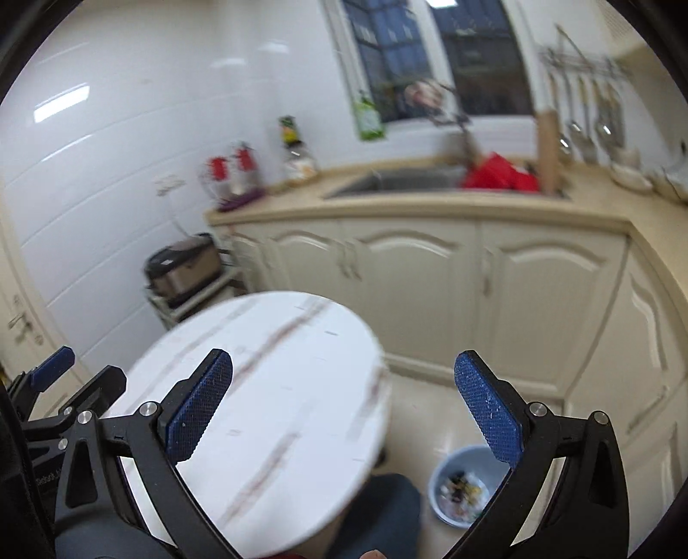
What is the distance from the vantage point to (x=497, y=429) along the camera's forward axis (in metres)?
0.064

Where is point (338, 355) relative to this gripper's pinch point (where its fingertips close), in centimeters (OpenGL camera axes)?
(-0.5, -7.6, -24.4)

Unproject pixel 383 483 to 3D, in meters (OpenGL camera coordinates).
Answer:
(0.072, -0.356, -0.353)

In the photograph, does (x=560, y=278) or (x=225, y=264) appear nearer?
(x=560, y=278)

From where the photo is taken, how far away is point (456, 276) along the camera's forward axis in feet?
2.213

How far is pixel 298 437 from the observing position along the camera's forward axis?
26.7 centimetres

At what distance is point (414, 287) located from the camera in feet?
2.537

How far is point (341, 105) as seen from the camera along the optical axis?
1093mm

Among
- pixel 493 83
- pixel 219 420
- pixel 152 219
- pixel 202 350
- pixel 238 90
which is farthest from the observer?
pixel 238 90

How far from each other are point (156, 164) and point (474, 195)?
1.290 m

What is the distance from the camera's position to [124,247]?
88.4cm

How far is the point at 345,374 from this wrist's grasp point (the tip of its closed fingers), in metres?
0.229

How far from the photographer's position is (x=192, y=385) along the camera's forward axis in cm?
7.3

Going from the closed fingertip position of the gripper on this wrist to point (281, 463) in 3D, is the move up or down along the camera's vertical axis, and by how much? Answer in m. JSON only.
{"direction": "down", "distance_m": 0.171}

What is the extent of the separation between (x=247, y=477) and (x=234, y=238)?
1083mm

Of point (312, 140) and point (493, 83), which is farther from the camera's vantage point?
point (312, 140)

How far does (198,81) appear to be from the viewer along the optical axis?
978 millimetres

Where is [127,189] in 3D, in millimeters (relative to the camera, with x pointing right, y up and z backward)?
(-955, 391, -850)

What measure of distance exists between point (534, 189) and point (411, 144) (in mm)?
619

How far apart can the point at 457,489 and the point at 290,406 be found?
691mm

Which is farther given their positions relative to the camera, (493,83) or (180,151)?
(180,151)

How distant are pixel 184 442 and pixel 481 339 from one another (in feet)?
2.766

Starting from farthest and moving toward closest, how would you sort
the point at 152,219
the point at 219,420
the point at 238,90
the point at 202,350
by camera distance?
the point at 238,90, the point at 152,219, the point at 202,350, the point at 219,420

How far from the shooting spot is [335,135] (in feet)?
3.923

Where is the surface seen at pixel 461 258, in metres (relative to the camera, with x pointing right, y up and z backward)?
(0.309, 0.050, -0.637)

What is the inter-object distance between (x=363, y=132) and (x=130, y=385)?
129.0 centimetres

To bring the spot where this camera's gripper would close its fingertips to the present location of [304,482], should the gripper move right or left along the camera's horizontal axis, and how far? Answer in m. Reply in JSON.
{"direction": "left", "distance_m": 0.039}
